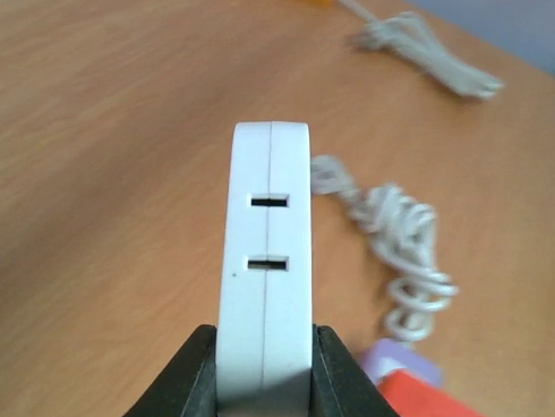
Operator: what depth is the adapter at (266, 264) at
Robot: 83 mm
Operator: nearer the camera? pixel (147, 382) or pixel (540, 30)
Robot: pixel (147, 382)
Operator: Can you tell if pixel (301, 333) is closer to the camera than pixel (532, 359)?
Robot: yes
